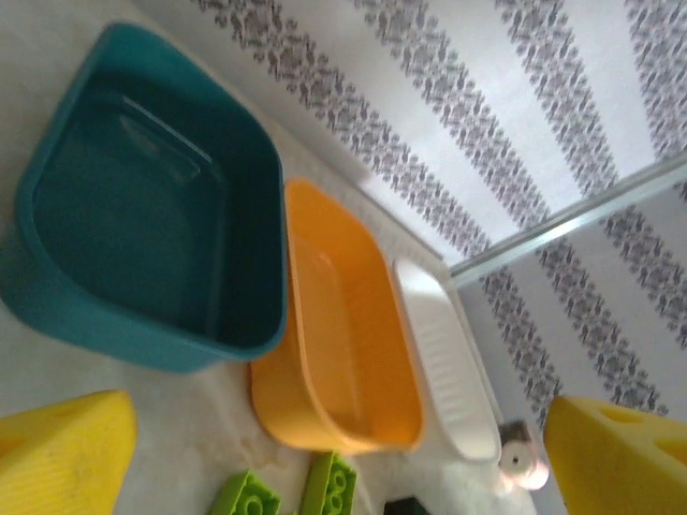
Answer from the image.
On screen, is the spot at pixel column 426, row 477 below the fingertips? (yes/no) Yes.
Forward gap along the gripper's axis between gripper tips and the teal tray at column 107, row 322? The fingertips would draw even with the teal tray at column 107, row 322 after a forward move of 9.4 cm.
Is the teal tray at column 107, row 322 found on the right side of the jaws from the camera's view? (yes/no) no
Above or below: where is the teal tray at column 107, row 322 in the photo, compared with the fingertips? In the photo, the teal tray at column 107, row 322 is above the fingertips.
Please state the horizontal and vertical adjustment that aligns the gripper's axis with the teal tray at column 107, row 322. The alignment correction needed for the teal tray at column 107, row 322 in the gripper's own frame is 10.8 cm to the left and 4.0 cm down.
